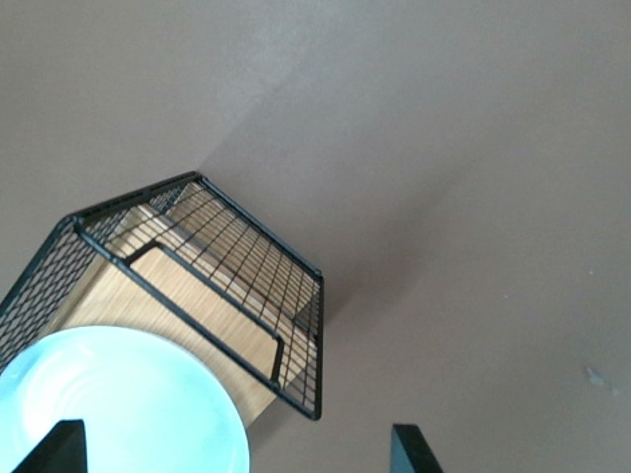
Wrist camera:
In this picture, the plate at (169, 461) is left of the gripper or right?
Left
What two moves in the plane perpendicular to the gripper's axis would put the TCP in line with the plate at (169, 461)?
Left by 6.6 cm, then down by 12.0 cm
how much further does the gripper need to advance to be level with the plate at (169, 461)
19.8 cm
